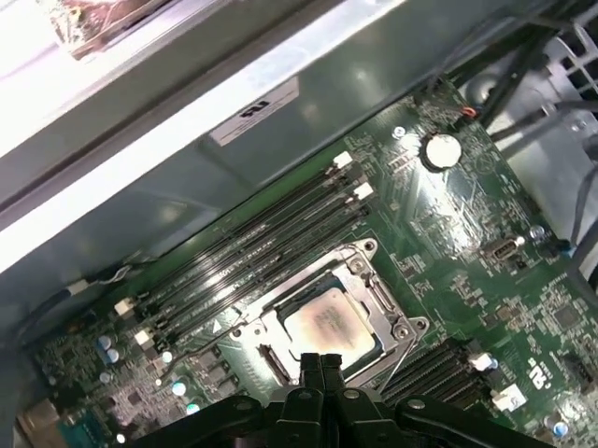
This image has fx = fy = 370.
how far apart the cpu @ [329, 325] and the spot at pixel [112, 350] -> 5.0 inches
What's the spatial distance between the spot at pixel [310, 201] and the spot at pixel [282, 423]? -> 5.5 inches
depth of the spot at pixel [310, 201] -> 8.6 inches
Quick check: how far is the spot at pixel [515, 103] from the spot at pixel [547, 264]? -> 4.1 inches
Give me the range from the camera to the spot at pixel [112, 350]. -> 8.4 inches
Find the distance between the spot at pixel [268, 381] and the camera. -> 8.6 inches
